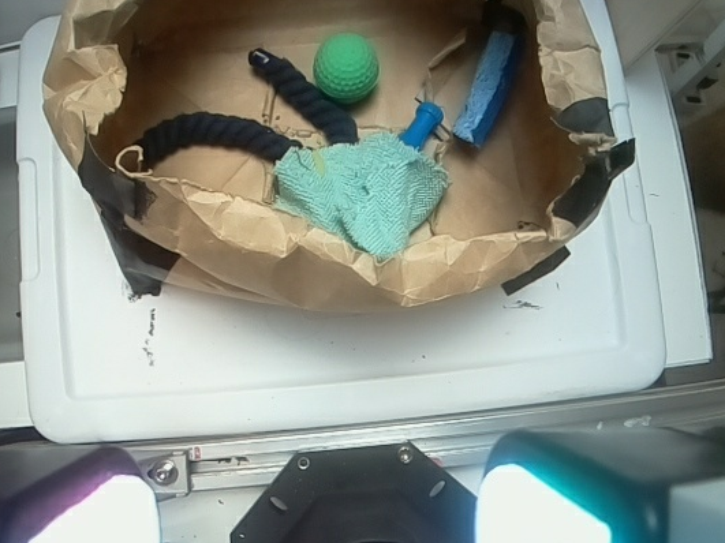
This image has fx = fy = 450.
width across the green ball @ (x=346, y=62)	4.0 centimetres.
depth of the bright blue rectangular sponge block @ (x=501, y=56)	25.3 centimetres.
